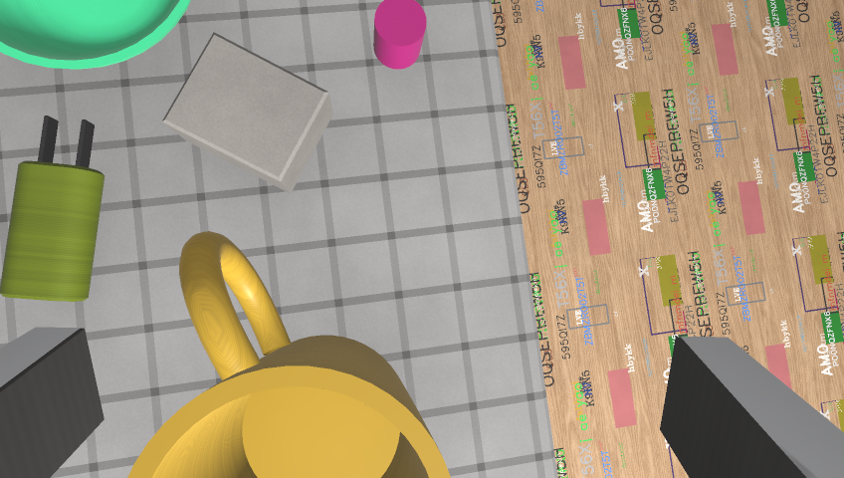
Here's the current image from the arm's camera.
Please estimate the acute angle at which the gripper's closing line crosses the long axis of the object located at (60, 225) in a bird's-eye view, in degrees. 86
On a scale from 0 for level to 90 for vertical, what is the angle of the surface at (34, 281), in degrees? 0
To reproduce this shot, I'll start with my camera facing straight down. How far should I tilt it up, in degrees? 8
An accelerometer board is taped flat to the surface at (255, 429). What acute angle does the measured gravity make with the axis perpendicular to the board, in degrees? 0
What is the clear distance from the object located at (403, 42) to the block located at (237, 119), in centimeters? 3
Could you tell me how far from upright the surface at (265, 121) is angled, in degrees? 90
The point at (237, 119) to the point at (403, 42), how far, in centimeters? 7
